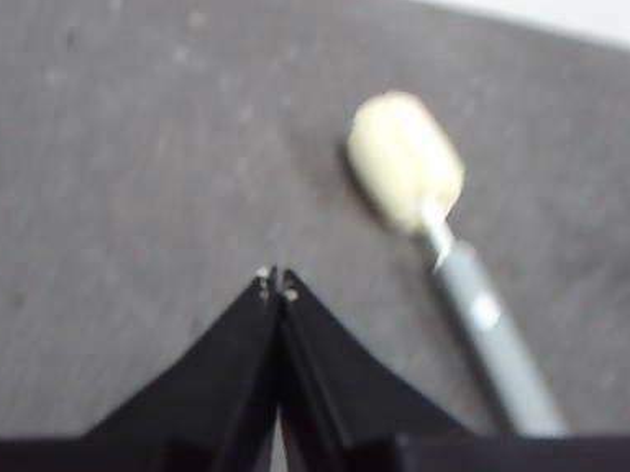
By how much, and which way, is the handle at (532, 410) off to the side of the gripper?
right 107 mm
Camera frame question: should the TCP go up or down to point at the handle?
down
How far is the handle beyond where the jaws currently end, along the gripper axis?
139 mm
